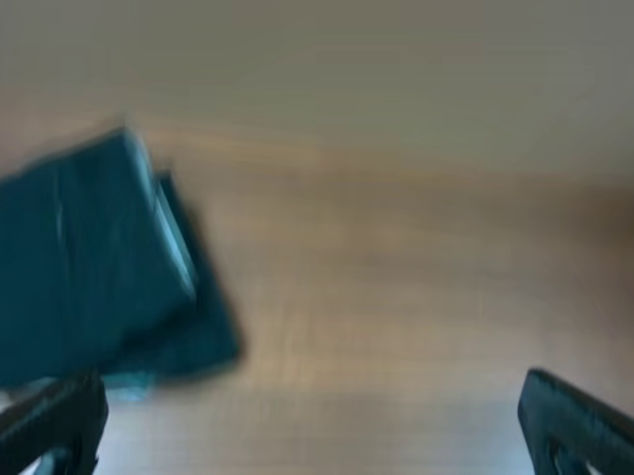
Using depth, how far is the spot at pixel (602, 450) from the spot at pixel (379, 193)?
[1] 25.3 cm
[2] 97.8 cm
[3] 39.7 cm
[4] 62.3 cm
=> 4
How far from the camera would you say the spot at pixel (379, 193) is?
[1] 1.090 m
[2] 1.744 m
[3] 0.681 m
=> 3
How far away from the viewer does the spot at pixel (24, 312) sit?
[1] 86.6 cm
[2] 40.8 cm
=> 2
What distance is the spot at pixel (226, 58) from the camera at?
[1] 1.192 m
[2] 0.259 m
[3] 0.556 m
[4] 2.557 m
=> 3
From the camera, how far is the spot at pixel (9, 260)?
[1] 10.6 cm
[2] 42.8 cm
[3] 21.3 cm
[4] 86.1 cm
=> 2
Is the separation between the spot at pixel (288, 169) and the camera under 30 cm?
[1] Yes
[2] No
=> 2
